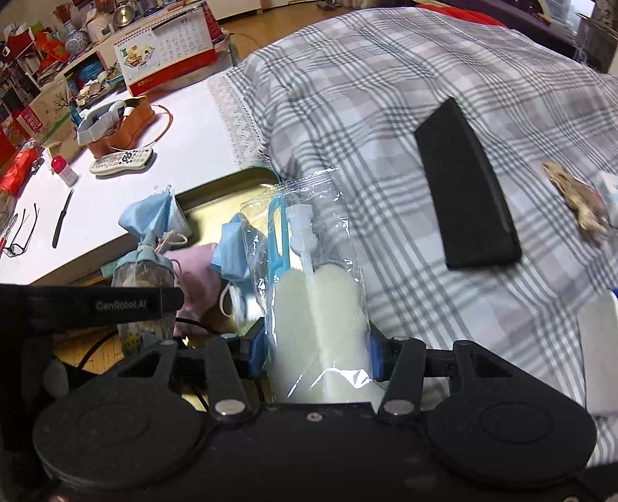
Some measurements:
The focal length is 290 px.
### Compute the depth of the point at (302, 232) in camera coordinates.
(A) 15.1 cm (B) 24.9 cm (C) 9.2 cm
A

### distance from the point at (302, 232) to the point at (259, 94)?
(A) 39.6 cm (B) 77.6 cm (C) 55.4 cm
A

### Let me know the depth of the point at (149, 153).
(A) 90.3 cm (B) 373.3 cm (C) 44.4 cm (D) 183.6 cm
C

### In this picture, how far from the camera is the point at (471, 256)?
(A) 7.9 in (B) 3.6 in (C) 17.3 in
A

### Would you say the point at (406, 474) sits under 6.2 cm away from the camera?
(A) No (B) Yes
B

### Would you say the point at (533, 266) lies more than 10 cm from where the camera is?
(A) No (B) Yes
B

